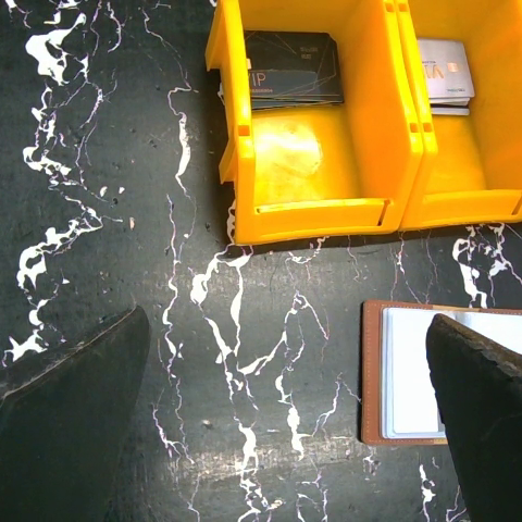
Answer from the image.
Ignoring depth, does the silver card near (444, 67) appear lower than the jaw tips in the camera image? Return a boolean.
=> False.
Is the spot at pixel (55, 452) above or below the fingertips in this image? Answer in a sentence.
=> In the image, the spot at pixel (55, 452) is below the fingertips.
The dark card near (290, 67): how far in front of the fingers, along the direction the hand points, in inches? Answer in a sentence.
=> The remaining forward travel before the fingers are even with the dark card near (290, 67) is 10.4 in.
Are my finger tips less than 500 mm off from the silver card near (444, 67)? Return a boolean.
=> true
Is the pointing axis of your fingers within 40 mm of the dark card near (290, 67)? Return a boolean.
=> false
